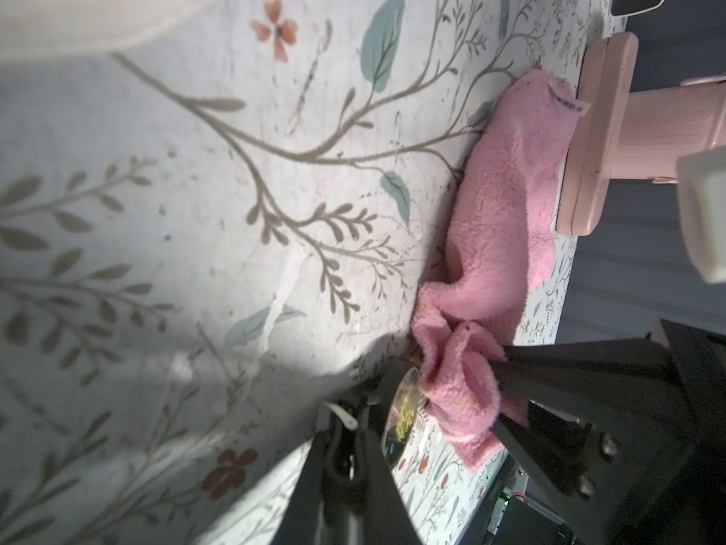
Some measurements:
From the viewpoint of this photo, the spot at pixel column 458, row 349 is 133 millimeters away.
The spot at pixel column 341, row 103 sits 84 millimeters from the camera.
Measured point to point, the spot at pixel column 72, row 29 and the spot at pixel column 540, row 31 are 232 millimeters apart.
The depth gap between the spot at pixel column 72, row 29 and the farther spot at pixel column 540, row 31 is 148 millimeters.
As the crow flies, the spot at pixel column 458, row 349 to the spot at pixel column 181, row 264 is 111 millimeters.
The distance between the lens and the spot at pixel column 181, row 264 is 60 millimeters.
